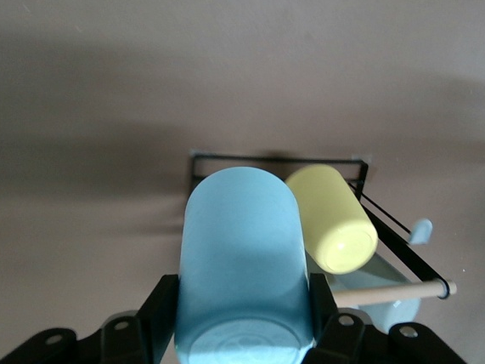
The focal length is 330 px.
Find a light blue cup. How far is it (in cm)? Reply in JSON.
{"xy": [244, 302], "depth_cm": 12.0}
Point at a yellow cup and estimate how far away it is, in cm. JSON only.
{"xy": [339, 231], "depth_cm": 26.2}
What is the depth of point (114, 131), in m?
0.34
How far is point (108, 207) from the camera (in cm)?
36.9
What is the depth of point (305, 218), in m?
0.28
